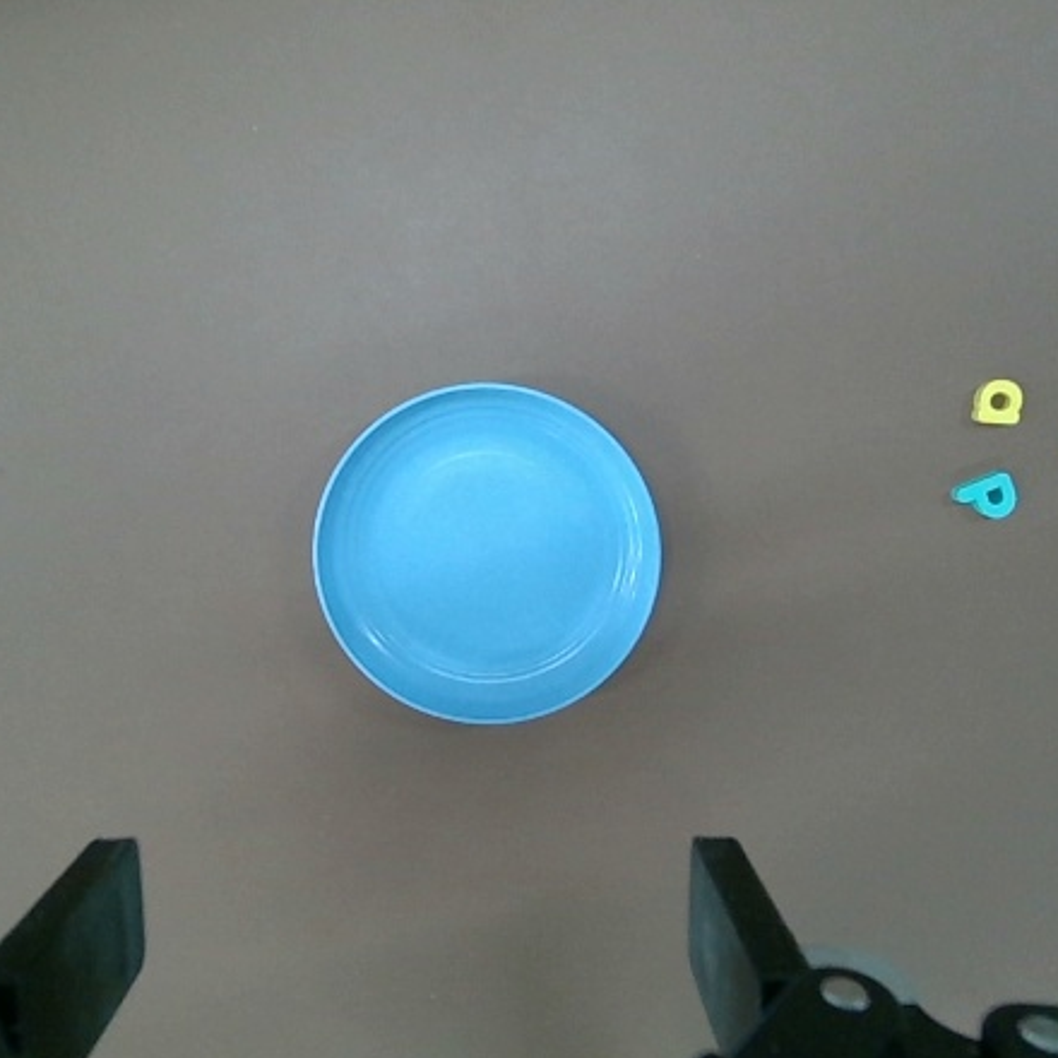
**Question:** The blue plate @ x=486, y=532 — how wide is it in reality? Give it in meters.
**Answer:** 0.198

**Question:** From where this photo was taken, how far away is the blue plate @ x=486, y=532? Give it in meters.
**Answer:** 0.547

